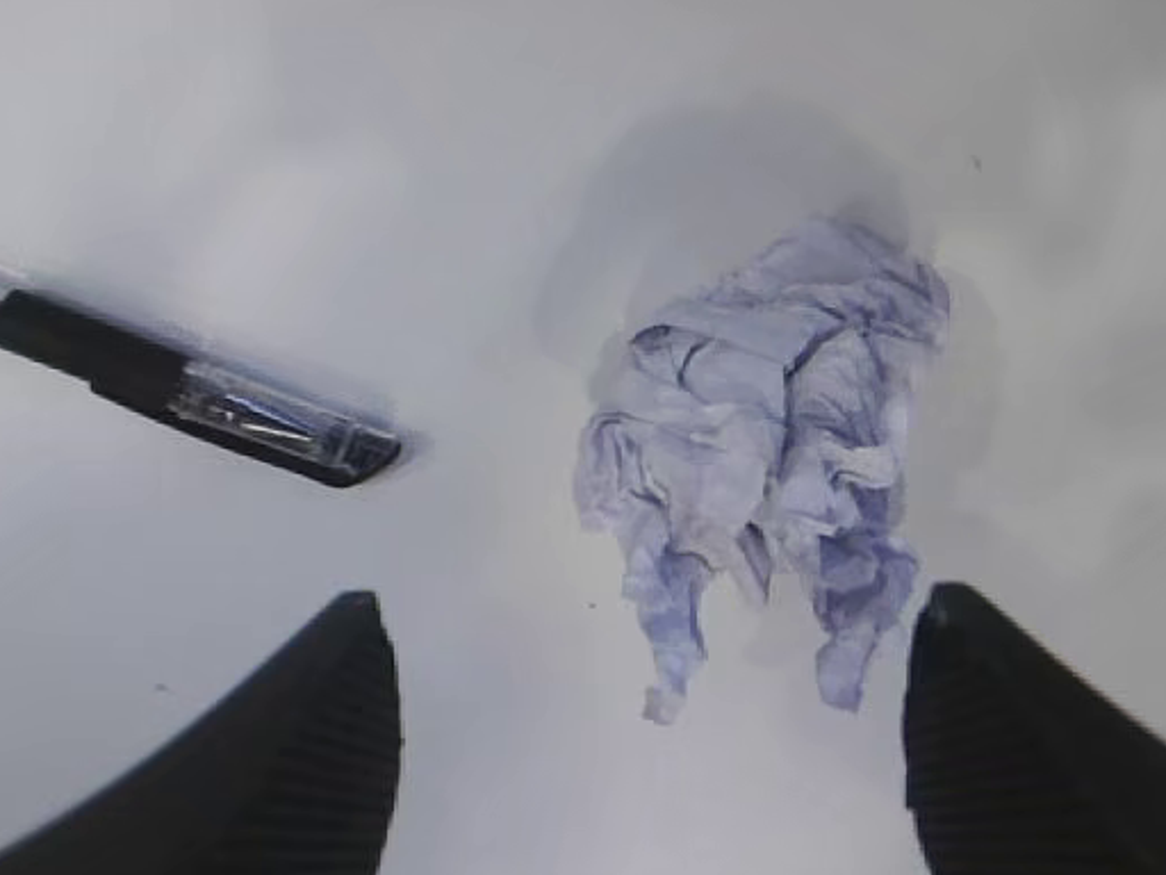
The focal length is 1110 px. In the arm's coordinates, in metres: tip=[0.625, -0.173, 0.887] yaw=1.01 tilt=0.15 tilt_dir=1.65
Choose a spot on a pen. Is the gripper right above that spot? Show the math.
Pen: pixel (190, 393)
Going straight down, the gripper lands at: (576, 361)
Error right in the image ≈ -0.066 m
Error up in the image ≈ -0.002 m
Image right, in the arm's axes = (cos(yaw), sin(yaw)) = (cos(1.01), sin(1.01)) = (0.532, 0.847)
Image up, in the arm's axes = (-sin(yaw), cos(yaw)) = (-0.847, 0.532)
Move = error right × image right + error up × image up = -0.066 × (0.532, 0.847) + (-0.002) × (-0.847, 0.532) = (-0.033, -0.057) m
Target = tip + move = (0.625, -0.173) + (-0.033, -0.057) = (0.592, -0.230) m
Distance to move = √((-0.033)² + (-0.057)²) = 0.066 m
Lined up (within 0.02 m)? 0.066 ≥ 0.02, so no
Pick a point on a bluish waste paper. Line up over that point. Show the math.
Bluish waste paper: pixel (741, 452)
Going straight down, the gripper lands at: (576, 361)
Error right in the image ≈ 0.022 m
Error up in the image ≈ -0.003 m
Image right, in the arm's axes = (cos(yaw), sin(yaw)) = (cos(1.01), sin(1.01)) = (0.532, 0.847)
Image up, in the arm's axes = (-sin(yaw), cos(yaw)) = (-0.847, 0.532)
Move = error right × image right + error up × image up = 0.022 × (0.532, 0.847) + (-0.003) × (-0.847, 0.532) = (0.014, 0.017) m
Target = tip + move = (0.625, -0.173) + (0.014, 0.017) = (0.639, -0.156) m
Distance to move = √(0.014² + 0.017²) = 0.022 m
Lined up already (within 0.02 m)? 0.022 ≥ 0.02, so no
